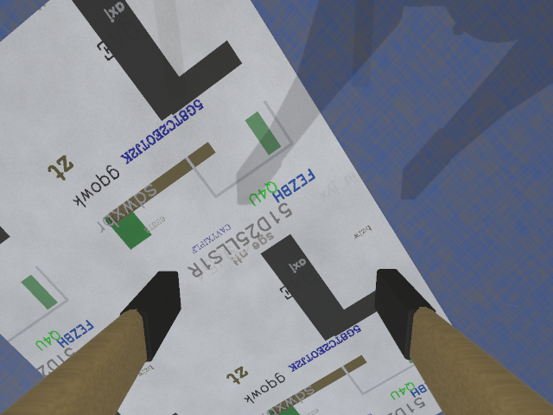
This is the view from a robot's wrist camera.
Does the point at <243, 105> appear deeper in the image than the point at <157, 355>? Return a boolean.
False
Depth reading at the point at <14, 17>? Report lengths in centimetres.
13.1 cm.
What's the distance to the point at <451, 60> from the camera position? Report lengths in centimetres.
13.9 cm.
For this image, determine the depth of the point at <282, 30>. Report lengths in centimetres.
13.4 cm.
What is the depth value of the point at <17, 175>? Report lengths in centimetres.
14.5 cm.
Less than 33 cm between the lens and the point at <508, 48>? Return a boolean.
True
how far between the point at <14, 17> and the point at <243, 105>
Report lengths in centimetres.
10.7 cm.
